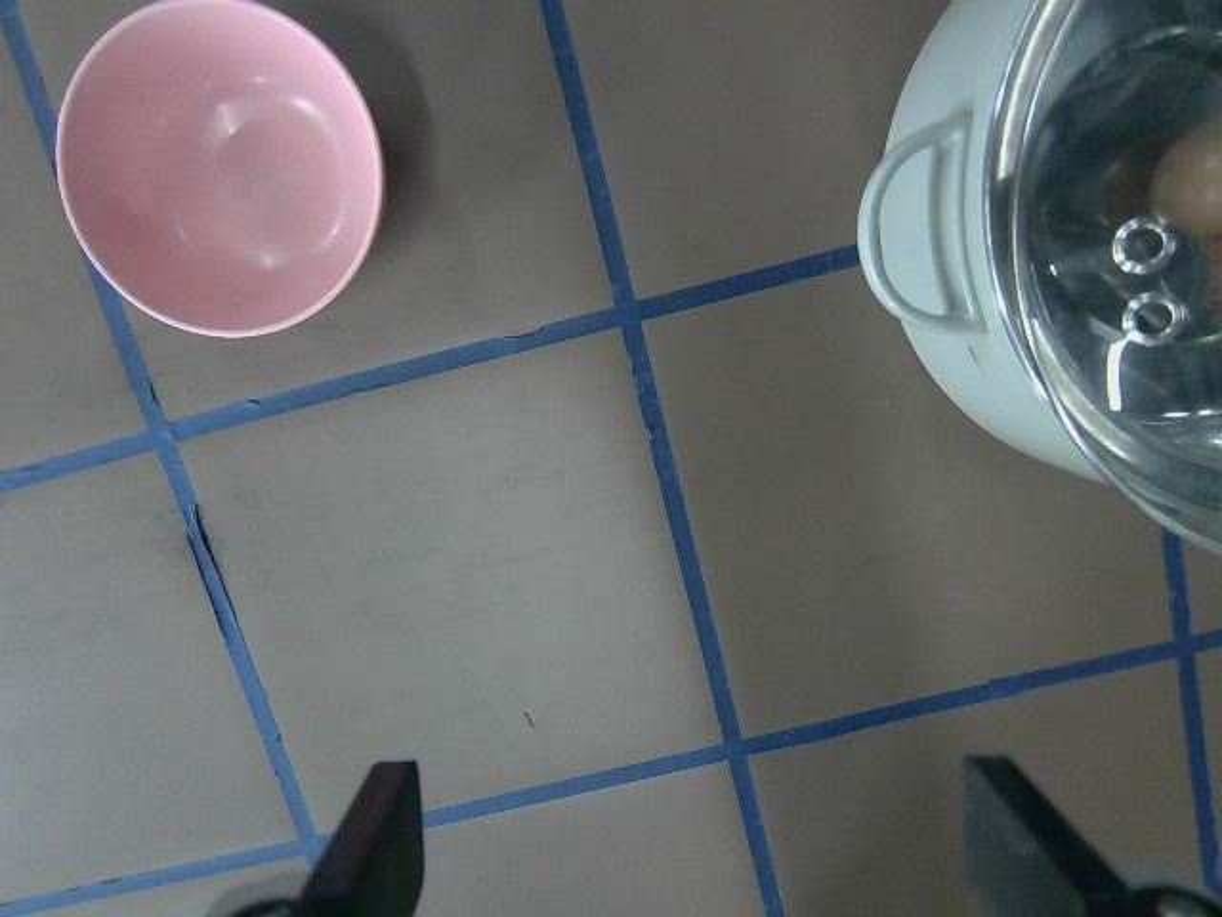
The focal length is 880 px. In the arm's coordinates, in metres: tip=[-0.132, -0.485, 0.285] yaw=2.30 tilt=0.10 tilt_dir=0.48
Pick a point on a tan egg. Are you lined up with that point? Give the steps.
Tan egg: pixel (1186, 190)
Going straight down, the gripper lands at: (655, 462)
Error right in the picture ≈ 0.211 m
Error up in the picture ≈ 0.122 m
Picture right, in the arm's axes = (cos(yaw), sin(yaw)) = (cos(2.30), sin(2.30)) = (-0.666, 0.746)
Picture up, in the arm's axes = (-sin(yaw), cos(yaw)) = (-0.746, -0.666)
Move = error right × picture right + error up × picture up = 0.211 × (-0.666, 0.746) + 0.122 × (-0.746, -0.666) = (-0.232, 0.076) m
New position = tip + move = (-0.132, -0.485) + (-0.232, 0.076) = (-0.364, -0.409) m
Length of the move = √((-0.232)² + 0.076²) = 0.244 m
Lined up (within 0.02 m)? 0.244 ≥ 0.02, so no
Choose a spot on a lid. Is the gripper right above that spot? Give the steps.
Lid: pixel (1138, 258)
Going straight down, the gripper lands at: (655, 462)
Error right in the picture ≈ 0.202 m
Error up in the picture ≈ 0.096 m
Picture right, in the arm's axes = (cos(yaw), sin(yaw)) = (cos(2.30), sin(2.30)) = (-0.666, 0.746)
Picture up, in the arm's axes = (-sin(yaw), cos(yaw)) = (-0.746, -0.666)
Move = error right × picture right + error up × picture up = 0.202 × (-0.666, 0.746) + 0.096 × (-0.746, -0.666) = (-0.206, 0.087) m
New position = tip + move = (-0.132, -0.485) + (-0.206, 0.087) = (-0.338, -0.398) m
Length of the move = √((-0.206)² + 0.087²) = 0.224 m
Lined up (within 0.02 m)? 0.224 ≥ 0.02, so no
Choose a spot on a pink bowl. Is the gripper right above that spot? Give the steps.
Pink bowl: pixel (218, 153)
Going straight down, the gripper lands at: (655, 462)
Error right in the picture ≈ -0.197 m
Error up in the picture ≈ 0.148 m
Picture right, in the arm's axes = (cos(yaw), sin(yaw)) = (cos(2.30), sin(2.30)) = (-0.666, 0.746)
Picture up, in the arm's axes = (-sin(yaw), cos(yaw)) = (-0.746, -0.666)
Move = error right × picture right + error up × picture up = -0.197 × (-0.666, 0.746) + 0.148 × (-0.746, -0.666) = (0.021, -0.246) m
New position = tip + move = (-0.132, -0.485) + (0.021, -0.246) = (-0.111, -0.731) m
Length of the move = √(0.021² + (-0.246)²) = 0.247 m
Lined up (within 0.02 m)? 0.247 ≥ 0.02, so no
